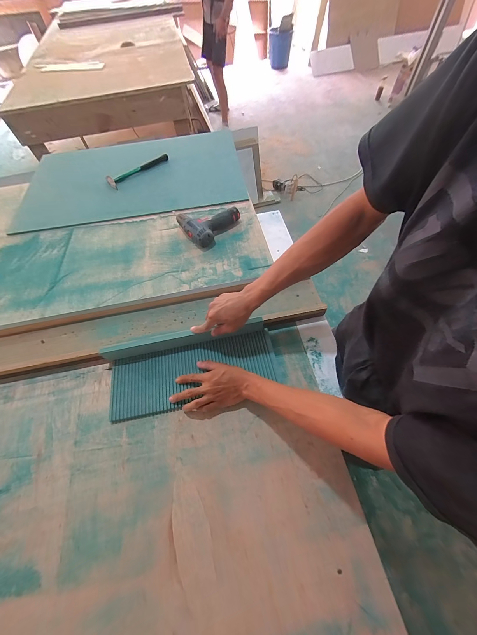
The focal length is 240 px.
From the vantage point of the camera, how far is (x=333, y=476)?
484 millimetres

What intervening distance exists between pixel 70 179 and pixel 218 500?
125.9 centimetres

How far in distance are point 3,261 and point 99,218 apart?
33.7 centimetres

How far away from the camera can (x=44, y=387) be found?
23.72 inches

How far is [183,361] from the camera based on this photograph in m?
0.605

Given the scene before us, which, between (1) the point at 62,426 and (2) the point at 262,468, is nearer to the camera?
(2) the point at 262,468

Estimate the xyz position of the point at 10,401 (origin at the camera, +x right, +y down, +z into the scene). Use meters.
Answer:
(-0.550, 0.203, 0.590)

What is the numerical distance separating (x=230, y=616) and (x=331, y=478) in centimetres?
27.1

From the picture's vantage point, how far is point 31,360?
60.0 centimetres

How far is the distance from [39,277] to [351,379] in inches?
37.04

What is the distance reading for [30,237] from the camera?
0.875 meters

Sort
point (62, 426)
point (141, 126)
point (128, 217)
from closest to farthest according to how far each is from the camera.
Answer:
point (62, 426)
point (128, 217)
point (141, 126)

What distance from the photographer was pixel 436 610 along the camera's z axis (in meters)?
0.928

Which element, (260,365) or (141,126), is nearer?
(260,365)

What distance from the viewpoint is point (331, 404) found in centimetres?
39.3

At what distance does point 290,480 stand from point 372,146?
58.6 centimetres

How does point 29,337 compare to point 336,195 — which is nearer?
point 29,337

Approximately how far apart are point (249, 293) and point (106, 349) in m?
0.364

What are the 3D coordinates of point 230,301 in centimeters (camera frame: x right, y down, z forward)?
(-1.6, -3.5, 52.9)

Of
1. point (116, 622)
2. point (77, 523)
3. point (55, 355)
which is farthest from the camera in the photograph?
point (55, 355)

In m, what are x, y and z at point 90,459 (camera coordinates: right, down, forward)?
(-0.313, 0.301, 0.519)

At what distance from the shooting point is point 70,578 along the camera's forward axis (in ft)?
1.391

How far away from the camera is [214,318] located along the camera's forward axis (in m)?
0.531
